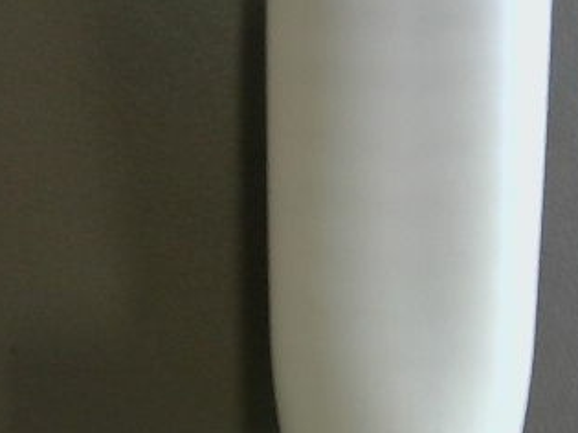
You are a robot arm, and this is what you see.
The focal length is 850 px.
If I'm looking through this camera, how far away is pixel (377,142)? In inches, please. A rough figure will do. 5 inches
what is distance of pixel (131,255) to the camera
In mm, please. 183 millimetres
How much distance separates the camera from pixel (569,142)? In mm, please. 180 millimetres
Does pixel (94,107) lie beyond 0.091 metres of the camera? yes
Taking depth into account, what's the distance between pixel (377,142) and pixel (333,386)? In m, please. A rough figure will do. 0.04 metres
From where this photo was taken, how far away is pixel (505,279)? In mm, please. 128 millimetres
